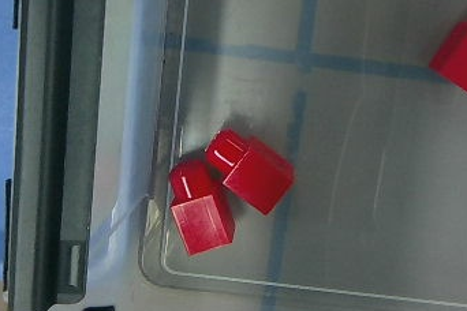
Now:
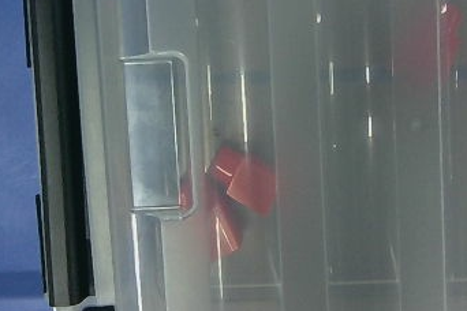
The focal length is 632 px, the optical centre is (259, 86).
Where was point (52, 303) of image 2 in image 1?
[11, 310]
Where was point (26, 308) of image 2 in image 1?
out of view
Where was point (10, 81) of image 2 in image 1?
out of view
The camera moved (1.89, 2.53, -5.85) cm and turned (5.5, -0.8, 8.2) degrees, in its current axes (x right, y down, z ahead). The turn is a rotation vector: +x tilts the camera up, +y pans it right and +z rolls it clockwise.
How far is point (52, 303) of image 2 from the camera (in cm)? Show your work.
In image 1: (11, 310)
Lens distortion: small
Without the rotation = (11, 310) rotated by (-5.5, 0.8, -8.2) degrees = (51, 414)
Disparity in y = 414 - 303 = 111 px
Pixels from centre = 414 - 86 = 328 px
Depth = (focal length · move down - pixels from centre · move ahead) / disparity = (632 · 2.53 - 328 · (-5.85)) / 111 = (1598.96 - (-1918.8)) / 111 = 3517.76 / 111 = 31.7 cm
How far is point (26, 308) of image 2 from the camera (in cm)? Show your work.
In image 1: out of view, so can't triangulate
Depth ≈ 49.0 cm
